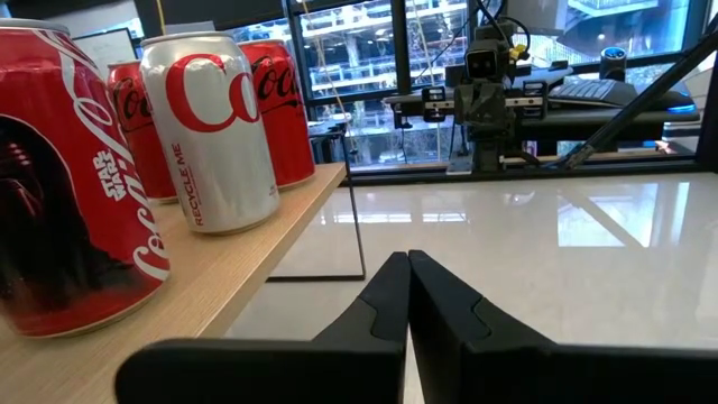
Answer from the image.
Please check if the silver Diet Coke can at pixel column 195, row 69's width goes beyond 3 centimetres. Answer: Yep
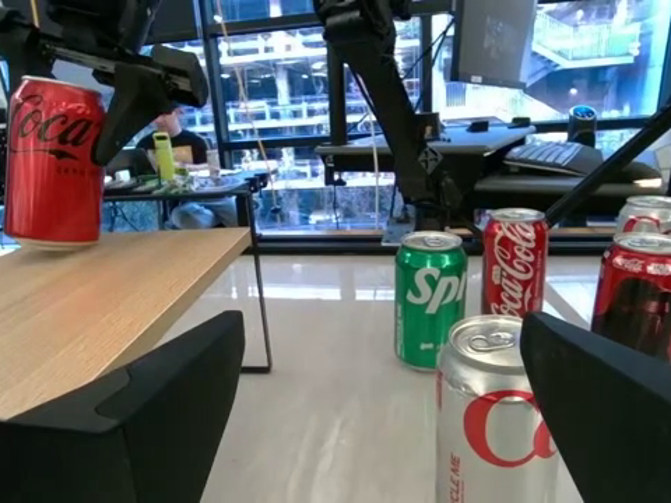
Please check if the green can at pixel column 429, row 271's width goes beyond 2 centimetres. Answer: Yep
